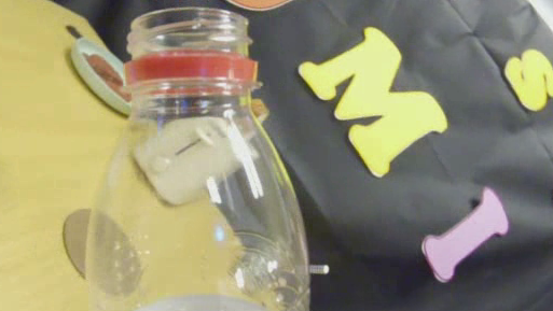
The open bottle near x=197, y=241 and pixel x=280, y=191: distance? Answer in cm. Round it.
3 centimeters.
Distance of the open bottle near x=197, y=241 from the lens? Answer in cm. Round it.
8 centimeters.
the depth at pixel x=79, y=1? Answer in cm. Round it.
87 centimeters.
